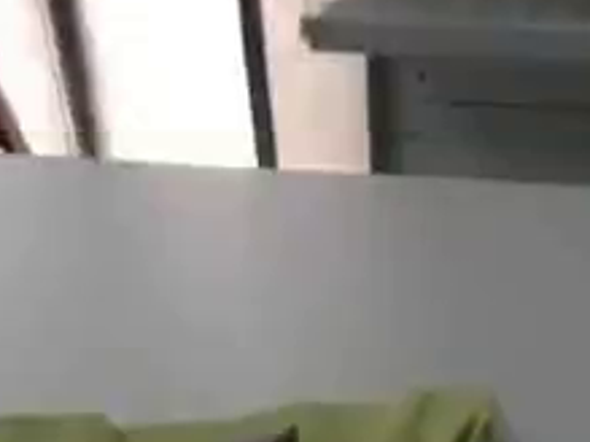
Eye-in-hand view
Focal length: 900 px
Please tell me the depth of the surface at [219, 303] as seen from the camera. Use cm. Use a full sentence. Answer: The z-distance from the camera to the surface at [219, 303] is 34.6 cm.
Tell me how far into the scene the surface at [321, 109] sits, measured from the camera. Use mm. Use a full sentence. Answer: The z-distance from the camera to the surface at [321, 109] is 1649 mm.
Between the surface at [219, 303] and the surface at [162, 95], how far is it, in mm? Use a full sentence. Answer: The direct distance between the surface at [162, 95] and the surface at [219, 303] works out to 1505 mm.
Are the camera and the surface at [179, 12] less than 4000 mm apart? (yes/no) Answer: yes
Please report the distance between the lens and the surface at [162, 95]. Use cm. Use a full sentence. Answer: Looking through the camera, the surface at [162, 95] is about 181.1 cm away.
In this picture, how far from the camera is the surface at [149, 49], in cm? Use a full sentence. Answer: From the viewpoint of this photo, the surface at [149, 49] is 177.8 cm away.
